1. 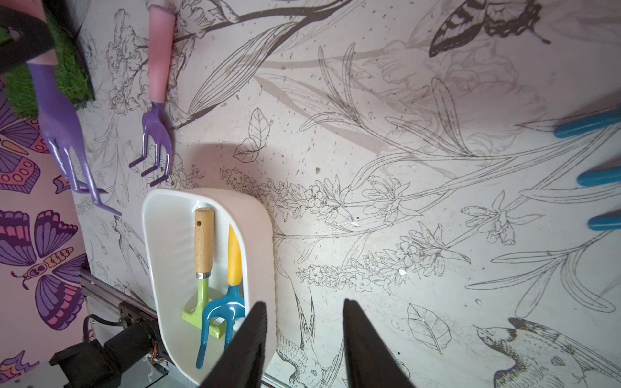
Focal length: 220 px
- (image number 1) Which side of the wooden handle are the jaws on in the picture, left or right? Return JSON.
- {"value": "right"}
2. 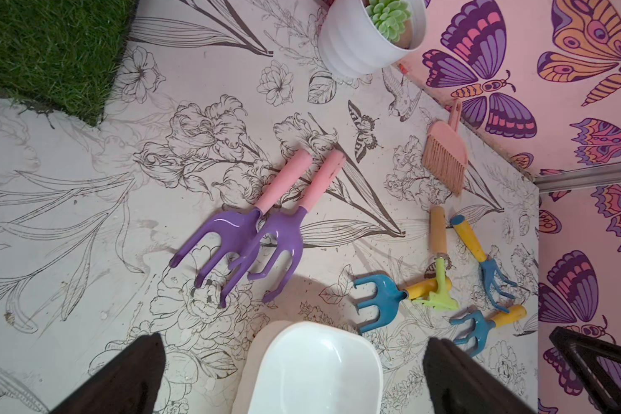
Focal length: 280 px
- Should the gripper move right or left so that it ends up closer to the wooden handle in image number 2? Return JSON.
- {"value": "right"}
